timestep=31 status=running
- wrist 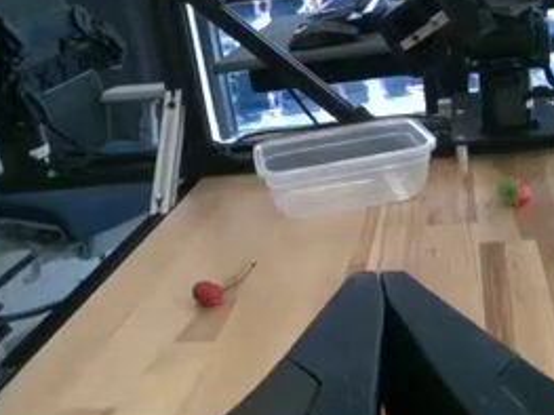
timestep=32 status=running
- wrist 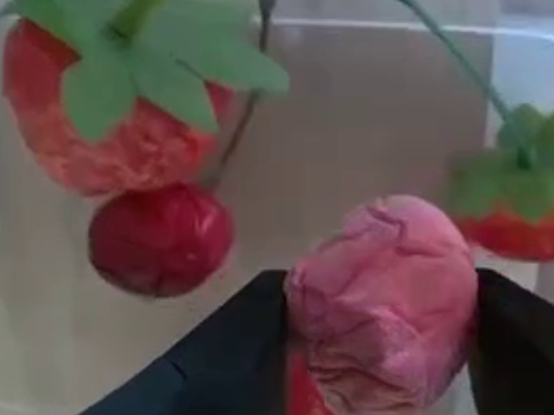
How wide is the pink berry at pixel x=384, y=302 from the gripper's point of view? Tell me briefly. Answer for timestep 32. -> Something like 2.8 cm.
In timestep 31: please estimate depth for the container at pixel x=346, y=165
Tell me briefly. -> Approximately 63.3 cm.
